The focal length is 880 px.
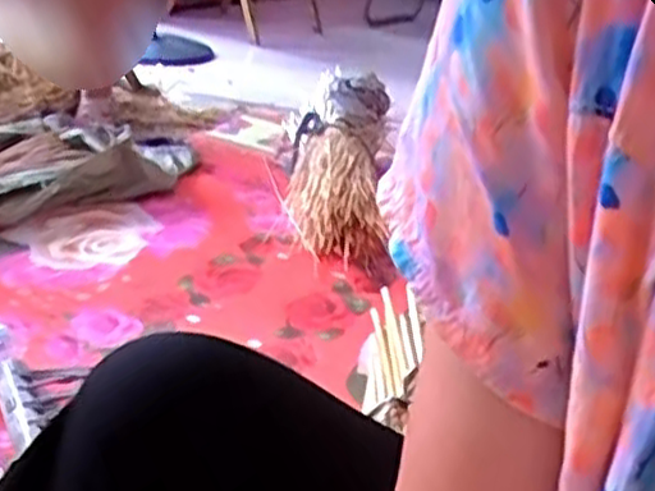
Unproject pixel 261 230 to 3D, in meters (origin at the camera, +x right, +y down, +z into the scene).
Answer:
(-0.123, -0.028, 1.647)

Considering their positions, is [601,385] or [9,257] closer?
[601,385]

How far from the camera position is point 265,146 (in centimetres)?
212.4

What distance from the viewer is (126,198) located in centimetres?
163.3

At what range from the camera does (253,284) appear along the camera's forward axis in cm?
148.1

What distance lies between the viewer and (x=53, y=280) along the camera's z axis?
1377mm

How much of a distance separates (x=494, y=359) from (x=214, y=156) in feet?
5.85

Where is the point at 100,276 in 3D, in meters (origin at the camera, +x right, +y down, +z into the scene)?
(-0.363, 0.050, 1.397)

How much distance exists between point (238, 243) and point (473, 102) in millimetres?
1356

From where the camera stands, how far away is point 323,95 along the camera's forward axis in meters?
1.96

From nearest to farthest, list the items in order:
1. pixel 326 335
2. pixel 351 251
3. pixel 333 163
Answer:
1. pixel 326 335
2. pixel 351 251
3. pixel 333 163

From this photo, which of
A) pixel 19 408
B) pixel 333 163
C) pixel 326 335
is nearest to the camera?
pixel 19 408

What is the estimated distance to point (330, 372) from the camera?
1.26 m

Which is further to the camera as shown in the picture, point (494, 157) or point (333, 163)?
point (333, 163)

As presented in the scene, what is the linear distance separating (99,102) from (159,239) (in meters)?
0.63

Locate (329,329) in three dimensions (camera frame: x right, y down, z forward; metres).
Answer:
(0.003, 0.128, 1.349)

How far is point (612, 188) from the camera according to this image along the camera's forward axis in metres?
0.22

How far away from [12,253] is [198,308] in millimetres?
316

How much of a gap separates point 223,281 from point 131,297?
16.8 centimetres

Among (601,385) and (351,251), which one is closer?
(601,385)

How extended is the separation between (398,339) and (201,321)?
13.46 inches

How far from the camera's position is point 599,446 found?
25.0 centimetres

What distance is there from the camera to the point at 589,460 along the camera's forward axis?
252mm
